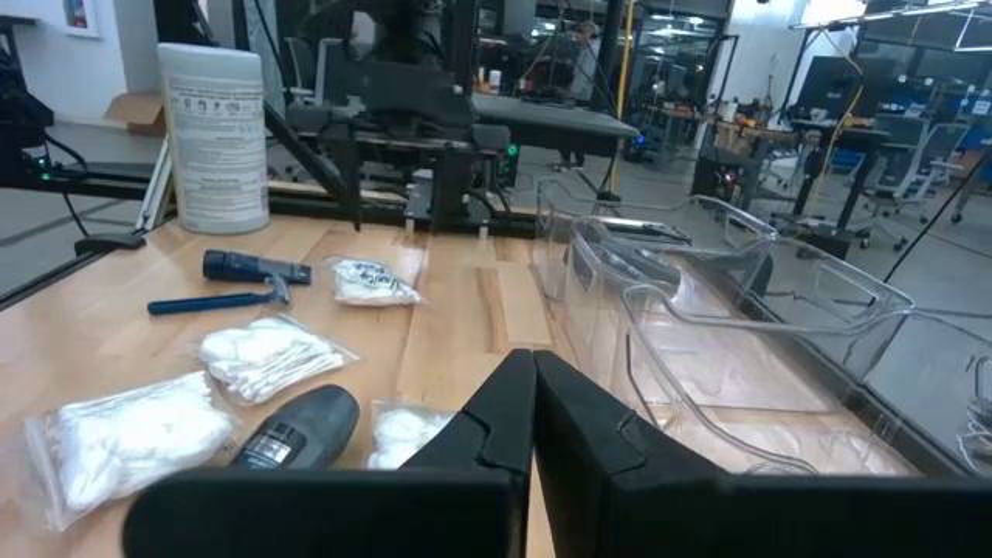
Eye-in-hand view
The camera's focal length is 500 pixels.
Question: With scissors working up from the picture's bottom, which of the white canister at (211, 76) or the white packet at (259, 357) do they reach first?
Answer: the white packet

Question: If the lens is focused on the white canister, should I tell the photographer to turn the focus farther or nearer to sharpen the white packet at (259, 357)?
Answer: nearer

